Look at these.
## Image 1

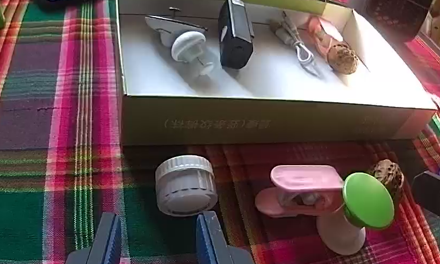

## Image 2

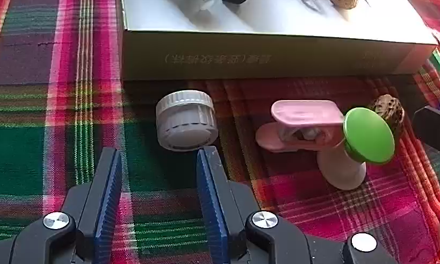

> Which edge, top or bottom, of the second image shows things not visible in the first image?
bottom
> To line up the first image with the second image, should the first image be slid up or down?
up
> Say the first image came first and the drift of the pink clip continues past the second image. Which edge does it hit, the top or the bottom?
the top
